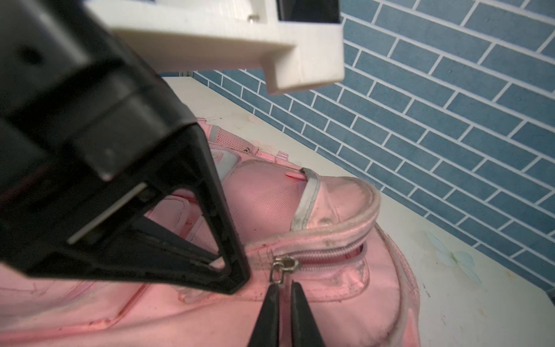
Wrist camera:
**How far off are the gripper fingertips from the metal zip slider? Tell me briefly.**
About 1.3 cm.

